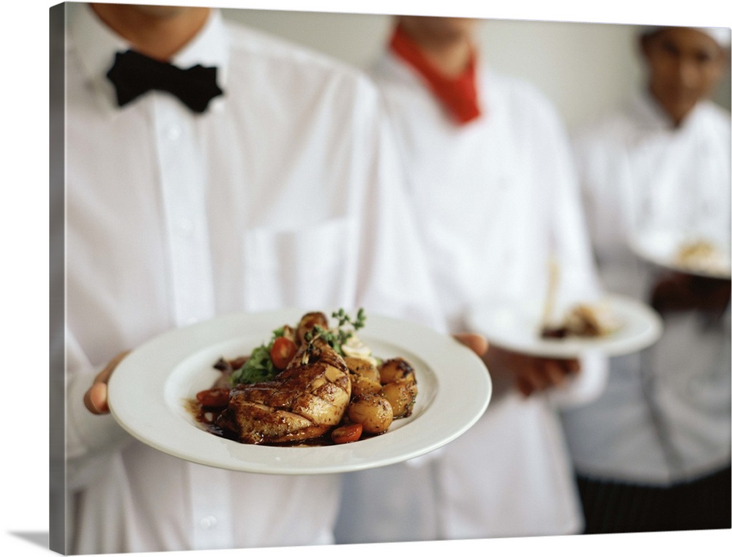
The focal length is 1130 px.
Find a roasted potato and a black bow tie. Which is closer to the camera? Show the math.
Roasted potato: pixel (371, 413), depth ≈ 87.0 cm
Black bow tie: pixel (162, 78), depth ≈ 114.2 cm
Comparison: 87.0 < 114.2
Closer to the camera: roasted potato
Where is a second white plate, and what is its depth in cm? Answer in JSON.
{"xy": [528, 329], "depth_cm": 142.0}
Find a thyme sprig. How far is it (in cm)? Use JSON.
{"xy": [339, 330], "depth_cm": 95.0}
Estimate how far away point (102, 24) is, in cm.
115.2
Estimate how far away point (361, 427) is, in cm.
87.2
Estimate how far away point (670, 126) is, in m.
1.601
